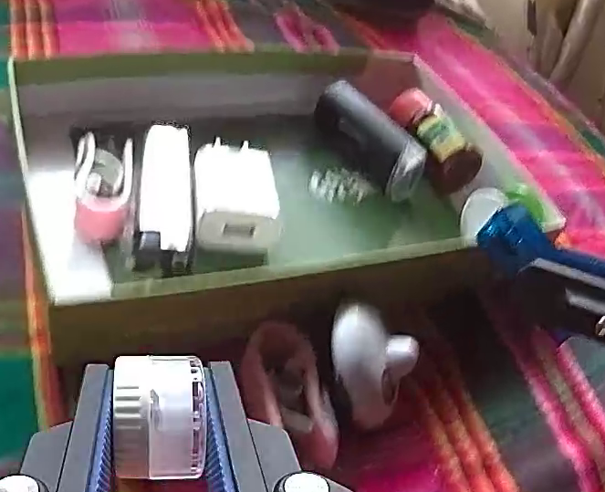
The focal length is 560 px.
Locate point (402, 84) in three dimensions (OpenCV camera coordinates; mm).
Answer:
(67, -100, 344)

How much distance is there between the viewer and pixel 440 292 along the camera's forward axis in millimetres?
243

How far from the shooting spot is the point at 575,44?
609 mm

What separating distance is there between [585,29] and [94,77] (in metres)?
0.603

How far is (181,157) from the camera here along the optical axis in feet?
0.782

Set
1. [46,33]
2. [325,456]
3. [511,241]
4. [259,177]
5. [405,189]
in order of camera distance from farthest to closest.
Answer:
[46,33], [405,189], [259,177], [511,241], [325,456]

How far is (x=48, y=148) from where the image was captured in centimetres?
23.4

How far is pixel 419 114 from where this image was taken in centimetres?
30.1

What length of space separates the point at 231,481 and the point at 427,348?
157mm

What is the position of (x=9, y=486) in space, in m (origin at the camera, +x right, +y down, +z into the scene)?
(-0.041, 0.037, 0.070)

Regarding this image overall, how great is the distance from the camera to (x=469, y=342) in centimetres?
23.5

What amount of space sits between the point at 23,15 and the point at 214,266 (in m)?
0.242

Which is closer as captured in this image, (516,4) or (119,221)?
(119,221)

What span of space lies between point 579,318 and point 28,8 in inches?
14.38

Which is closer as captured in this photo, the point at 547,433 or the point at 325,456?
the point at 325,456

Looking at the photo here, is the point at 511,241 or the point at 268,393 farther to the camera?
the point at 511,241

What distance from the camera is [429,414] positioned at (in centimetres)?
20.3

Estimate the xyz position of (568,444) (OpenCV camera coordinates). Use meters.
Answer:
(0.119, 0.083, 0.214)

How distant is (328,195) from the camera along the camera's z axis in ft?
0.885

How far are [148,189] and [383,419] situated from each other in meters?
0.127

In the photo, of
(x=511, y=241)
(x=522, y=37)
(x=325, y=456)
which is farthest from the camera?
(x=522, y=37)

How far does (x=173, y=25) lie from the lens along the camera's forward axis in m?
0.357

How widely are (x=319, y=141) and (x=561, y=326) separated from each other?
0.556 ft
